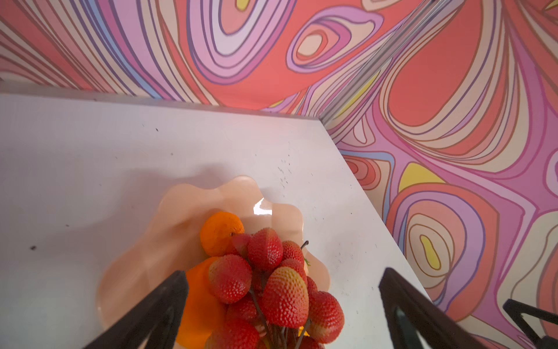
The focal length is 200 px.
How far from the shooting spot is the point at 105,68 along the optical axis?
0.992 feet

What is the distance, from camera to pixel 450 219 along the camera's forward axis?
0.528 meters

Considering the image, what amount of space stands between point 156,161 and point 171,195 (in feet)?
0.365

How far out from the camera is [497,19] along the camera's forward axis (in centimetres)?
43.4

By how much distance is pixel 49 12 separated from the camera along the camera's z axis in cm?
23.3

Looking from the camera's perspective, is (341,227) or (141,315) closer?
(141,315)

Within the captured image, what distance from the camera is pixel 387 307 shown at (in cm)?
8.9

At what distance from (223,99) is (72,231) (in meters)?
0.350

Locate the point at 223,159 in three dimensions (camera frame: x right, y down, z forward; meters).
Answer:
(-0.109, -0.021, 0.374)

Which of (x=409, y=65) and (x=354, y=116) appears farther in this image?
(x=354, y=116)

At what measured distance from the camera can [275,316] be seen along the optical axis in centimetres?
14.8

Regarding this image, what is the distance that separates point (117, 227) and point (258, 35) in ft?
1.244

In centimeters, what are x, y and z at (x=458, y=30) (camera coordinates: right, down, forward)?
(43.8, -32.3, 47.8)

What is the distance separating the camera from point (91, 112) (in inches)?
11.12

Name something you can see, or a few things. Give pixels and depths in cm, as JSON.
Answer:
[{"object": "smaller orange", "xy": [221, 233], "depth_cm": 24.6}]

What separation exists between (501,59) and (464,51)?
71 mm

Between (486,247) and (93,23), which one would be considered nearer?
(93,23)

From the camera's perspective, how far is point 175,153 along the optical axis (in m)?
0.324
